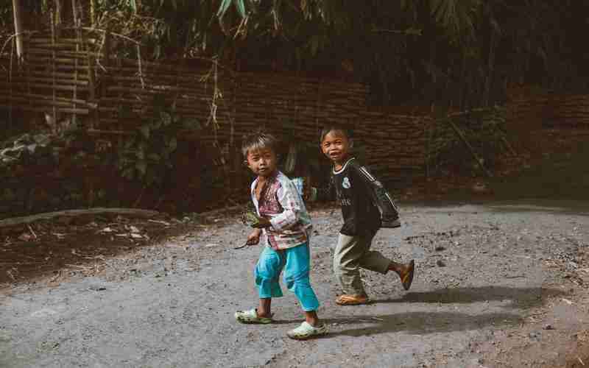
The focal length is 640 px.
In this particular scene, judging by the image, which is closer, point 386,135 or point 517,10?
point 386,135

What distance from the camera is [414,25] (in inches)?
344

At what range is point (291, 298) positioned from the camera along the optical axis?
3.99 metres

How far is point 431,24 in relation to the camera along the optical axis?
9.02 meters

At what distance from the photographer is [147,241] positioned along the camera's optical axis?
5.83 metres

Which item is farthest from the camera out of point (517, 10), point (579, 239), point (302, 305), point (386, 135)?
point (517, 10)

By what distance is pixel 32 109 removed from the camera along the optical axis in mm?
6750

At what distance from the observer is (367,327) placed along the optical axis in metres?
3.39

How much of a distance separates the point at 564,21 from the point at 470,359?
446 inches

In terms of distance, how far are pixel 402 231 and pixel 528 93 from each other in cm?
869

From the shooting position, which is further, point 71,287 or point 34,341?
point 71,287

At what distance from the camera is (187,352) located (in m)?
3.13

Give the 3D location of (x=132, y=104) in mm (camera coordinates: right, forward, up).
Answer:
(-1743, 6922, 850)

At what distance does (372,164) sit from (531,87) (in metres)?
6.34

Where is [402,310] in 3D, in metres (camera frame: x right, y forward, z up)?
(0.62, 3.69, -0.72)

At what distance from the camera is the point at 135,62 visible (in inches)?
273

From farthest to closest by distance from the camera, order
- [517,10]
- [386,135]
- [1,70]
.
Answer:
[517,10]
[386,135]
[1,70]

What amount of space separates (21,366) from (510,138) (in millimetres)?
9821

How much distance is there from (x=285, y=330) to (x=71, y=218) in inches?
137

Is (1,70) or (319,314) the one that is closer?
(319,314)

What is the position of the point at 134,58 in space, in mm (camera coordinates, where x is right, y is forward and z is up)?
(-1804, 7266, 1414)

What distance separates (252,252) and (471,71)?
5817 mm

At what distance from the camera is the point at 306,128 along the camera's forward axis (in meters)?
7.98
